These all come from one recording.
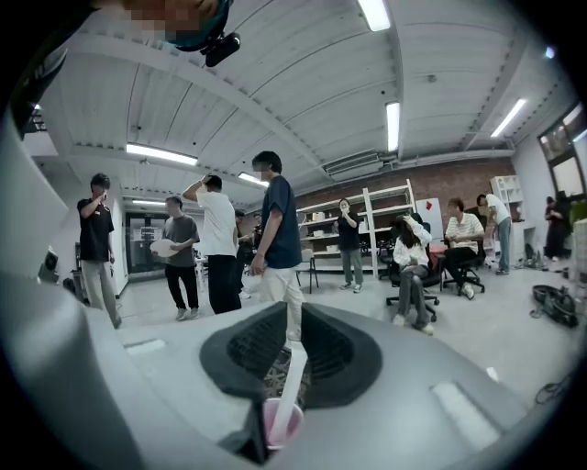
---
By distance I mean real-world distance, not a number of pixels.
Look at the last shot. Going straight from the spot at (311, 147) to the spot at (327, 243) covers 2.5 m.
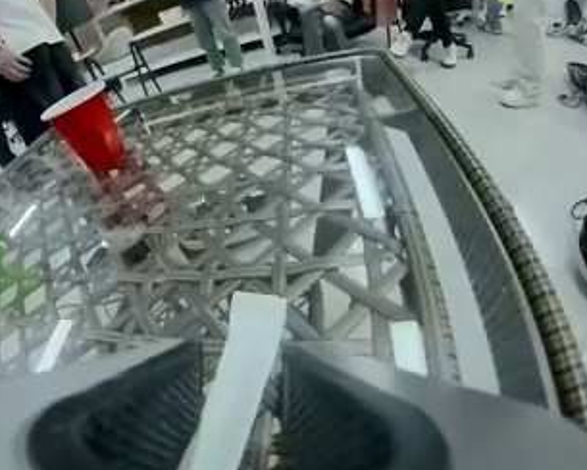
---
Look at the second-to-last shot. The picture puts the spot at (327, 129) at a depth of 2.1 m.
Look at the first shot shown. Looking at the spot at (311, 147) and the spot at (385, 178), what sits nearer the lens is the spot at (311, 147).
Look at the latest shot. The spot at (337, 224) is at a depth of 0.2 m.
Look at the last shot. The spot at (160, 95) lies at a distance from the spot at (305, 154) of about 0.3 m.
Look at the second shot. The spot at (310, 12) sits 1.2 m from the camera.
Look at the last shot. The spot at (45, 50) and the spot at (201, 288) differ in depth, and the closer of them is the spot at (201, 288).
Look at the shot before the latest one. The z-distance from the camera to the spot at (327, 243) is 3.9 m.
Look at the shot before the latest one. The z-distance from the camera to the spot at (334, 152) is 2.9 m.
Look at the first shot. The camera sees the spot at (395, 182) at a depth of 3.0 m.
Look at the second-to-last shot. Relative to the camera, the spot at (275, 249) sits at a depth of 0.9 m.
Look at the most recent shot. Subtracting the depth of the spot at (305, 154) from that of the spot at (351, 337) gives -0.1 m.
